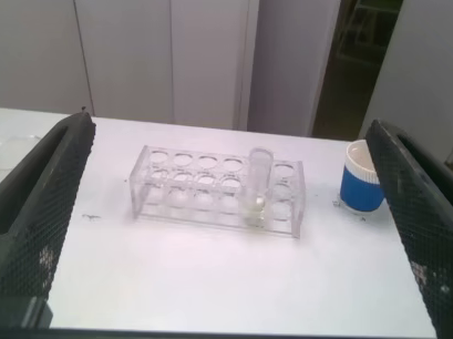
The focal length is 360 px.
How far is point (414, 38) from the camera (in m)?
1.434
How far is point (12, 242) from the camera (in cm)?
7.4
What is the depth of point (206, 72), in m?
1.325
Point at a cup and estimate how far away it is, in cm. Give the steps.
Pixel: (361, 191)
Opposite edges: (346, 150), (367, 211)
Size in the image = √((367 − 346)² + (211 − 150)²) = 65 px
True size ≈ 9.6 cm
Distance = focal length × true size / size in the image = 360 × 9.6 / 65 = 53.2 cm
